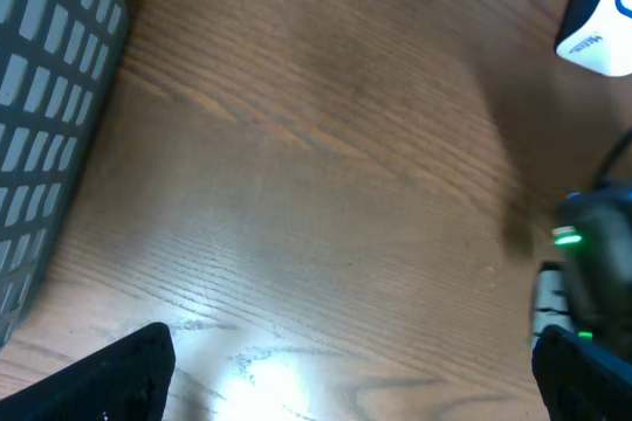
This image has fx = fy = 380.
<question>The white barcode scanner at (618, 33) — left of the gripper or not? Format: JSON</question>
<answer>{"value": false}</answer>
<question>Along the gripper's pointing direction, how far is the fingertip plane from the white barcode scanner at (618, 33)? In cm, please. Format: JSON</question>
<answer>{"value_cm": 31.9}</answer>
